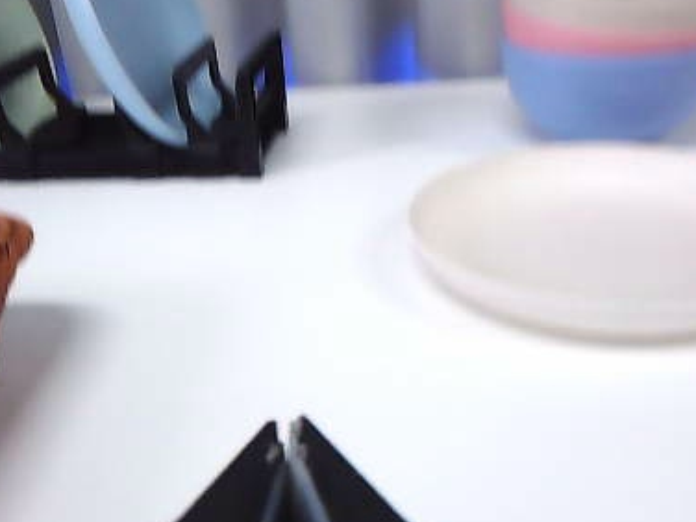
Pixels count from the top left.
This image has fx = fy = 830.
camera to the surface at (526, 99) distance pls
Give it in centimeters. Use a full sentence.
In camera coordinates, the surface at (526, 99) has a depth of 58.3 centimeters.
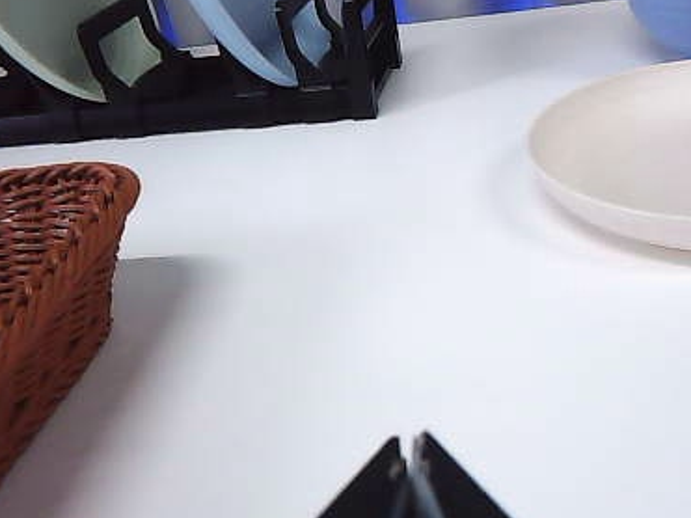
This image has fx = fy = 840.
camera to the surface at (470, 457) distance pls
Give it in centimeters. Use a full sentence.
In camera coordinates, the surface at (470, 457) has a depth of 28.0 centimeters.
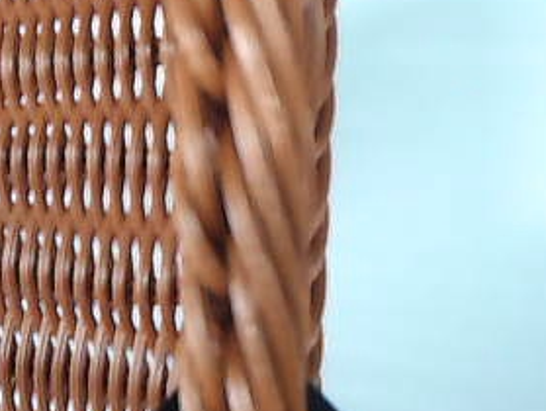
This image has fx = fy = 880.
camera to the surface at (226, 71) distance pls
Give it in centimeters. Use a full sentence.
In camera coordinates, the surface at (226, 71) has a depth of 10.0 centimeters.
